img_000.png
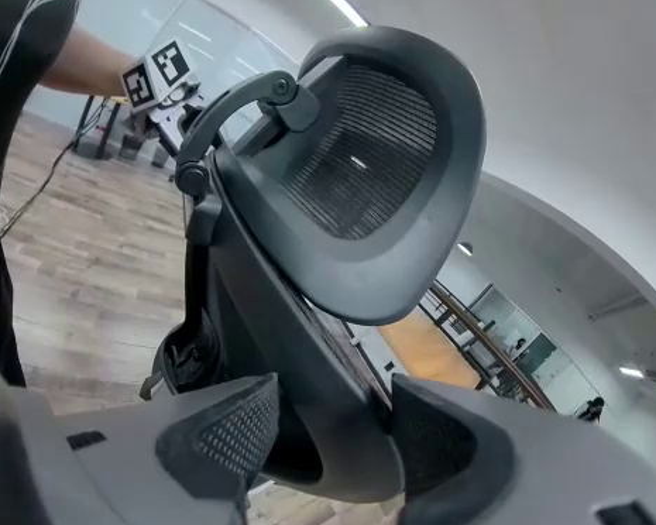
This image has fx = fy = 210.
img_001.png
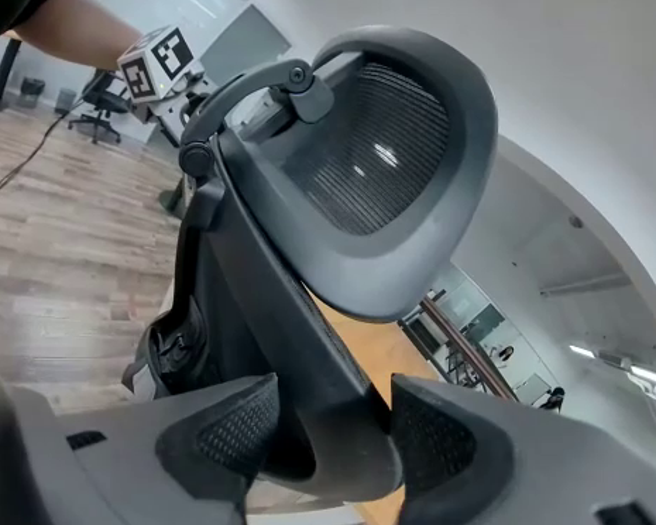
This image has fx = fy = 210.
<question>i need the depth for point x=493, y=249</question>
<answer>Approximately 4.72 metres.</answer>
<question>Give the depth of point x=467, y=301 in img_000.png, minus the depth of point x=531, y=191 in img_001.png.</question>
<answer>4.04 metres.</answer>
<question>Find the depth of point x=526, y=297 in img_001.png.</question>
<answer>Approximately 4.32 metres.</answer>
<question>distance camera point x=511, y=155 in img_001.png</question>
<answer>Approximately 1.17 metres.</answer>
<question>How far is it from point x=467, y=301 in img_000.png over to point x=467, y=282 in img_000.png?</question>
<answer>Approximately 0.69 metres.</answer>
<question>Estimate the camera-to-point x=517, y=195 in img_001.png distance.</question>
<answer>Approximately 3.25 metres.</answer>
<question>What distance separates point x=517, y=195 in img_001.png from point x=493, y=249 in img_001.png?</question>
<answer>Approximately 1.88 metres.</answer>
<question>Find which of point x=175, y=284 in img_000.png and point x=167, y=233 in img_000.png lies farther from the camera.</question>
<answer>Point x=167, y=233 in img_000.png.</answer>
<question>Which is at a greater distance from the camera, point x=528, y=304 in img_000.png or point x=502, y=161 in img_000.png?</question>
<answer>Point x=528, y=304 in img_000.png.</answer>
